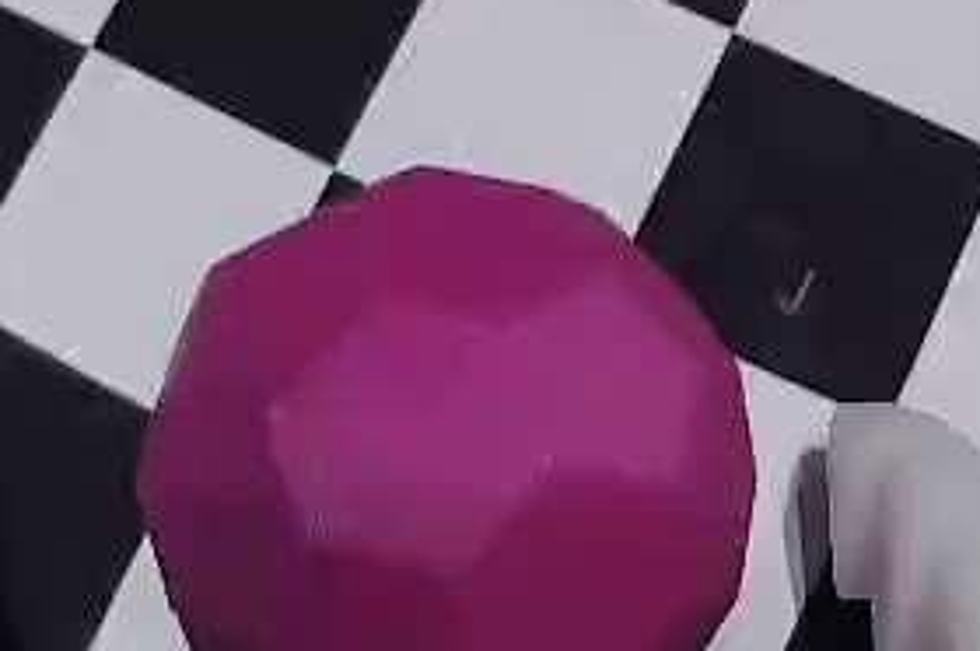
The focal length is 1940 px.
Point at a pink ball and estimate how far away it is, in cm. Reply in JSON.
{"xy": [446, 470], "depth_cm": 9.0}
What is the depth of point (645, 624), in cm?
9.4
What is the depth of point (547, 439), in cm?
9.2
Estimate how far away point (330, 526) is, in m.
0.090
